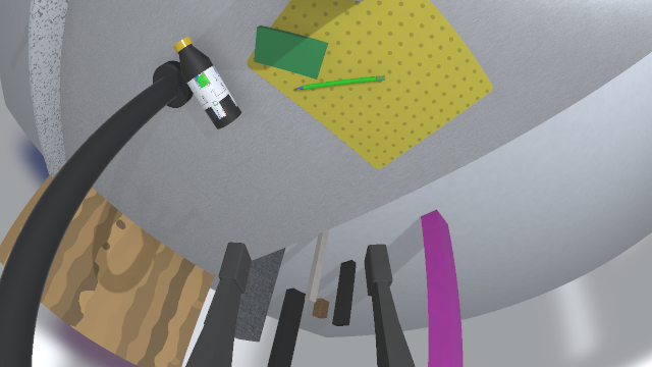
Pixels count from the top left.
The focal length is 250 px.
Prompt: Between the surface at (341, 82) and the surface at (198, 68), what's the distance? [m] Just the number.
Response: 0.22

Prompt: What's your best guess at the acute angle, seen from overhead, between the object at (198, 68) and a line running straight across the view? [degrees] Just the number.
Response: 67

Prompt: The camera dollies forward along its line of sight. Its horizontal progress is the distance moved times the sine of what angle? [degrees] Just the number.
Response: 45

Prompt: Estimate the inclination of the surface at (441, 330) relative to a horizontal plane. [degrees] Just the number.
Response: 90

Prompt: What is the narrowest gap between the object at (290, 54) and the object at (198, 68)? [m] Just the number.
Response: 0.06

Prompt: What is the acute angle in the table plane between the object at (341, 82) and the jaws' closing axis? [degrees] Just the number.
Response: 12

